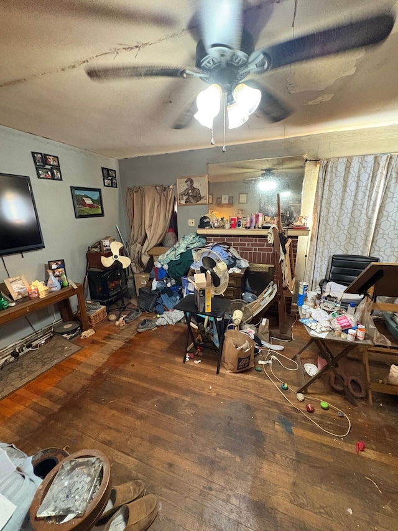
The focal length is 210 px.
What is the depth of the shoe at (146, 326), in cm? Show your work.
Edges: (136, 328), (155, 322)
Real size across the line of sight ≈ 27.8 cm
Apparent size = √((155 - 136)² + (328 - 322)²) = 20 px
Depth = focal length × real size / apparent size = 210 × 27.8 / 20 = 291.9 cm
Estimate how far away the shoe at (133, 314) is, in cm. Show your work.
Edges: (124, 321), (140, 310)
Real size across the line of sight ≈ 29.2 cm
Apparent size = √((140 - 124)² + (321 - 310)²) = 19 px
Depth = focal length × real size / apparent size = 210 × 29.2 / 19 = 322.7 cm
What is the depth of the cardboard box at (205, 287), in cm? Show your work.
Edges: (202, 273), (204, 312)
Real size across the line of sight ≈ 37.8 cm
Apparent size = √((204 - 202)² + (312 - 273)²) = 39 px
Depth = focal length × real size / apparent size = 210 × 37.8 / 39 = 203.5 cm
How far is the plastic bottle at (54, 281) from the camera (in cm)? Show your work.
Edges: (49, 269), (52, 292)
Real size across the line of sight ≈ 27.9 cm
Apparent size = √((52 - 49)² + (292 - 269)²) = 23 px
Depth = focal length × real size / apparent size = 210 × 27.9 / 23 = 254.7 cm
